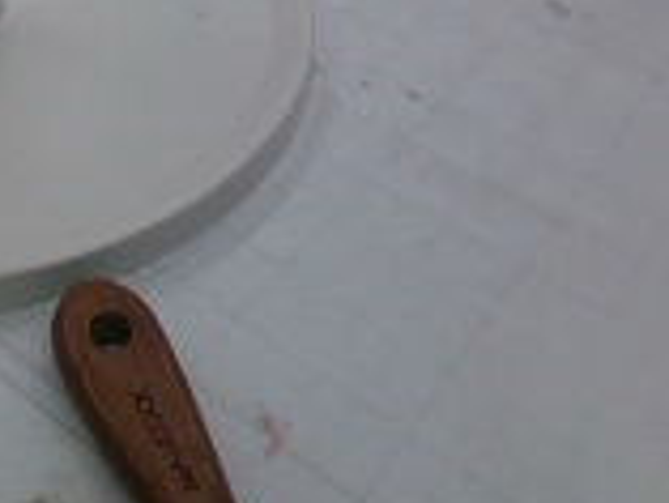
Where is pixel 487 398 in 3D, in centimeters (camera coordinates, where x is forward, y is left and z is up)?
(21.5, -3.4, -3.2)

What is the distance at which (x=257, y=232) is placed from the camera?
0.778ft

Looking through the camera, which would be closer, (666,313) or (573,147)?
(666,313)

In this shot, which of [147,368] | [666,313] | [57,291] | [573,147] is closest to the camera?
[147,368]

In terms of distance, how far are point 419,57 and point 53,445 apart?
165 millimetres

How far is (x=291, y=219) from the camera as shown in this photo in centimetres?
24.1

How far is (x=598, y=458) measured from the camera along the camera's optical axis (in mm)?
210

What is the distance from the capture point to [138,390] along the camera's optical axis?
19.0 centimetres

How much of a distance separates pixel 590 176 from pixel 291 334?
0.334ft

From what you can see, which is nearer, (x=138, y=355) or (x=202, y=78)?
(x=138, y=355)

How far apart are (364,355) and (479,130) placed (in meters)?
0.088

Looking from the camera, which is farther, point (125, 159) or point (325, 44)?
point (325, 44)

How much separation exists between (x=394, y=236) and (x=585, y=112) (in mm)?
82

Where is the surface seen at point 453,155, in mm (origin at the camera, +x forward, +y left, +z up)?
(265, -33, 28)

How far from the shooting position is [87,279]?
217 mm

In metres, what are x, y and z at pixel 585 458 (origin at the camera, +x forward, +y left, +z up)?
(0.209, -0.053, -0.043)

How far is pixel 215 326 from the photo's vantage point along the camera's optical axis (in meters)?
0.217

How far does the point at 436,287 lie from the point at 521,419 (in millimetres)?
38

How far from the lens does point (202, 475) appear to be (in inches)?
7.12

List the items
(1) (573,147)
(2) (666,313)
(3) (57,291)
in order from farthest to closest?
(1) (573,147), (2) (666,313), (3) (57,291)

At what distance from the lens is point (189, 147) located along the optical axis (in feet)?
0.784

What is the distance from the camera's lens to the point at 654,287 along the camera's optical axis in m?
0.243

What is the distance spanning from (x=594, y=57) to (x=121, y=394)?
19.3cm
